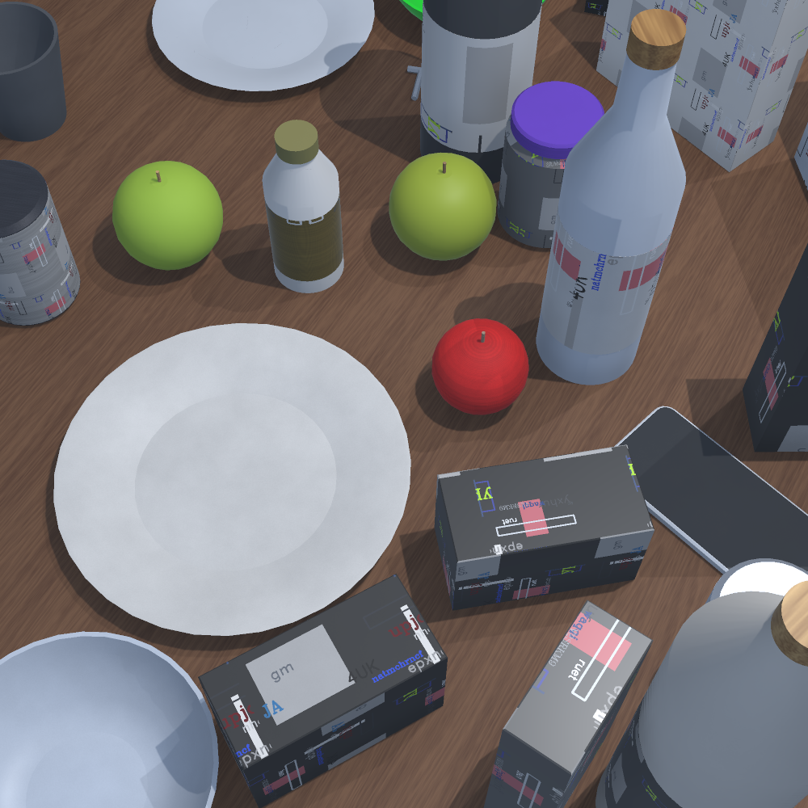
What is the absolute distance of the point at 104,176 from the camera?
39.40 inches

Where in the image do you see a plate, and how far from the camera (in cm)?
(232, 479), 84.4 cm

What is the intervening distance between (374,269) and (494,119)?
14.9 cm

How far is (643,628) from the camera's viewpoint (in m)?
0.79

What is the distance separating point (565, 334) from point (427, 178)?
0.16m

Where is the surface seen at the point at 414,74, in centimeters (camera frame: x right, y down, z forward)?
(0.9, -29.2, 106.6)

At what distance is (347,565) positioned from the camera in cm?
79.6

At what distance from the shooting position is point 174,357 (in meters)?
0.89

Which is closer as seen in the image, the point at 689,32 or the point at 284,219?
the point at 284,219

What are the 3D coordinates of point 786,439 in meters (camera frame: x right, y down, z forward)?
(0.270, 0.025, 0.847)

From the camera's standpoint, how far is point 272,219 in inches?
34.56

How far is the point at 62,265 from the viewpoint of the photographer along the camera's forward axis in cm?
89.3

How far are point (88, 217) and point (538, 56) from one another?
1.386ft

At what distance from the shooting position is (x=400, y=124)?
3.392ft

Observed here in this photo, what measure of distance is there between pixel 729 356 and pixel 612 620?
35.7 cm

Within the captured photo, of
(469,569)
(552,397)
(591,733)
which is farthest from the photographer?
(552,397)

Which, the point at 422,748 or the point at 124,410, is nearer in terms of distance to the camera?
the point at 422,748

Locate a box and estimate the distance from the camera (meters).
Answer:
(540, 526), 0.745 meters

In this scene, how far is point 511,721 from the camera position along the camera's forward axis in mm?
584
